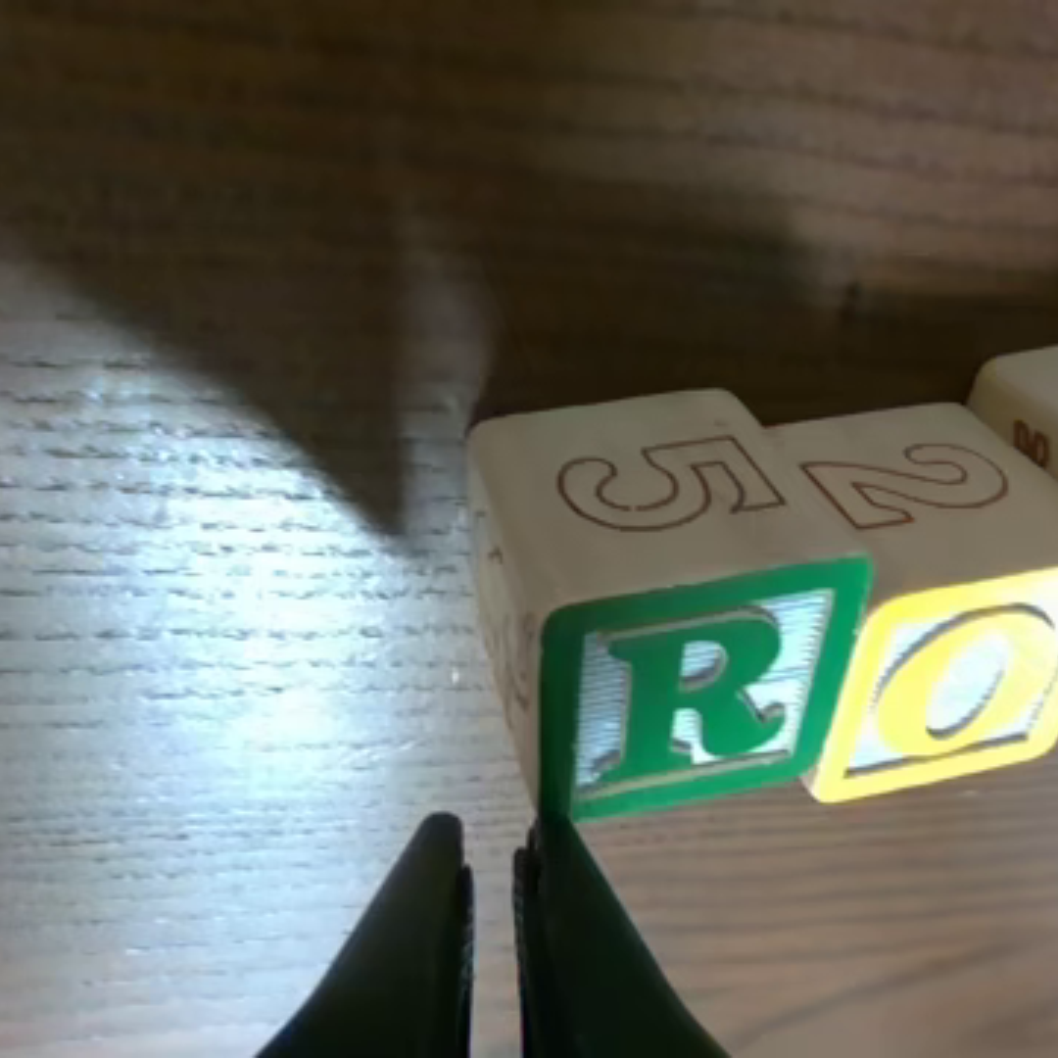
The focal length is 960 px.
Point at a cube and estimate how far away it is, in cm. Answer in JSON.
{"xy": [671, 586], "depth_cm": 7.6}
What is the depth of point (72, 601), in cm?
10.2
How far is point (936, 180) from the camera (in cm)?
9.5
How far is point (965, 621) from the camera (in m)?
0.085
